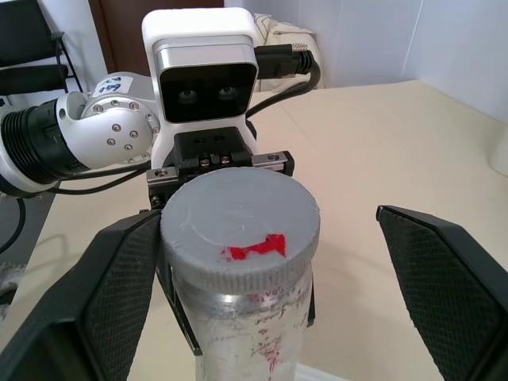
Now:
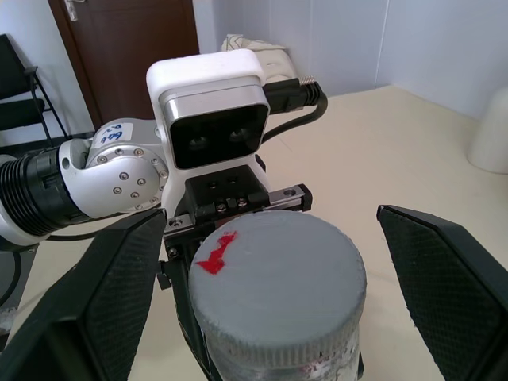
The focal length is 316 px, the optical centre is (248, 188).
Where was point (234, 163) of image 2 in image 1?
[223, 123]
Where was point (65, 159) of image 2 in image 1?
[62, 110]
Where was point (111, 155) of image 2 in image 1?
[107, 106]
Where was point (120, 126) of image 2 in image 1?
[119, 79]
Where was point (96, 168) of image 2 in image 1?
[91, 119]
